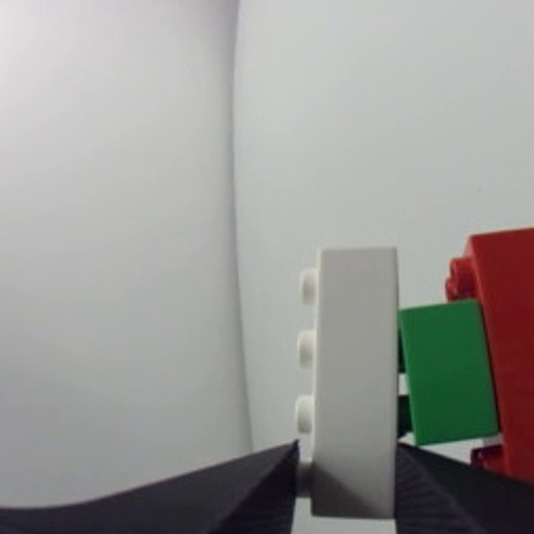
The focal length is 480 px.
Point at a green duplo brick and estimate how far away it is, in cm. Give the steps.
Pixel: (450, 383)
Opposite edges: (436, 304), (456, 440)
Apparent size = √((456 − 436)² + (440 − 304)²) = 137 px
True size ≈ 3.5 cm
Depth = focal length × true size / apparent size = 480 × 3.5 / 137 = 12.3 cm
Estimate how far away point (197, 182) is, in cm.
73.2
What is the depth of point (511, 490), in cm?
7.7
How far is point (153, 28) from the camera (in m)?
0.737
